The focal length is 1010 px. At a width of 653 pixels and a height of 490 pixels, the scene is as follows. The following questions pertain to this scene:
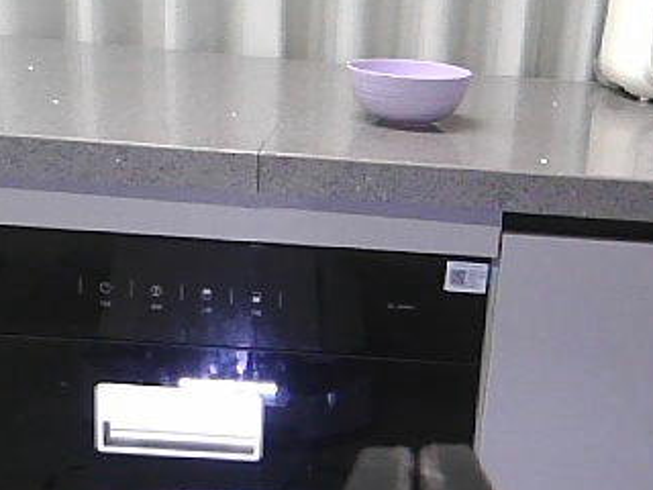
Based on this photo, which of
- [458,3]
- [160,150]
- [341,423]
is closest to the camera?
[160,150]

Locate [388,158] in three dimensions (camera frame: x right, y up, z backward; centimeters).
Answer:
(5.8, 8.0, -93.4)

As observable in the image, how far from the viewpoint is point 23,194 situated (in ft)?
3.156

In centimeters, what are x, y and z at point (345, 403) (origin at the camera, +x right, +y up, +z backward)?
(2.0, -15.9, -100.9)

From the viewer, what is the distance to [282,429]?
1.023 metres

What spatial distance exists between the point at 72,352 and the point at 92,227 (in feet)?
0.432

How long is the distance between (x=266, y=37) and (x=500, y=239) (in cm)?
71.7

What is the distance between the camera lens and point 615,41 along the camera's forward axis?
1368mm

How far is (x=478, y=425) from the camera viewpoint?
1.004 meters

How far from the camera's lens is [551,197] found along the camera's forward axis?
35.80 inches

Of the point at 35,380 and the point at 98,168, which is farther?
the point at 35,380

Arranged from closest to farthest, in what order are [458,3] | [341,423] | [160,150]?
[160,150], [341,423], [458,3]

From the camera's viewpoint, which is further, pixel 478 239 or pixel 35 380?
pixel 35 380

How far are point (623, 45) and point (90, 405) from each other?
0.822 metres

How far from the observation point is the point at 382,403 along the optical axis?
100.6 cm

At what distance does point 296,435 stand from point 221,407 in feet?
0.265

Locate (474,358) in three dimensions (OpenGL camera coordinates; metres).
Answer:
(0.145, -0.112, -0.981)

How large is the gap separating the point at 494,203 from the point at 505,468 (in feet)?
0.941

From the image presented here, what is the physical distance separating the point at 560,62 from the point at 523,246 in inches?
27.33

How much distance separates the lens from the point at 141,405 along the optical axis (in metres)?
1.026

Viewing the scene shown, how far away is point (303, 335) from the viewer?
0.989 m

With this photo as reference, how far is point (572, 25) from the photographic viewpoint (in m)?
1.524

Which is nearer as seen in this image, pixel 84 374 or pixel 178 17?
pixel 84 374
